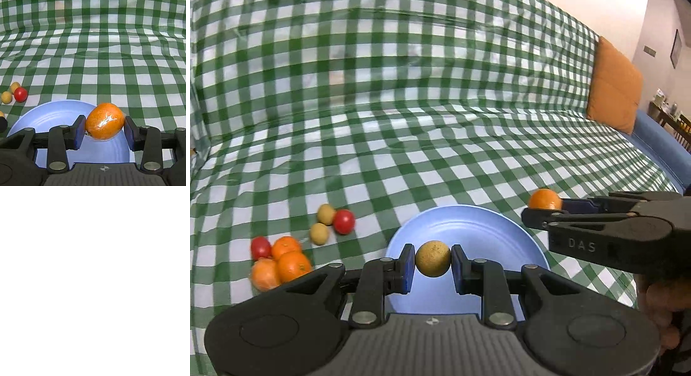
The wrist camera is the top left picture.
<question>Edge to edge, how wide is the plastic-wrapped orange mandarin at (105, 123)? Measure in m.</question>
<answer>0.035 m or so.</answer>
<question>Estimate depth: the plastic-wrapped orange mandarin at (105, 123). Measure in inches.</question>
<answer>Its depth is about 5.2 in.</answer>
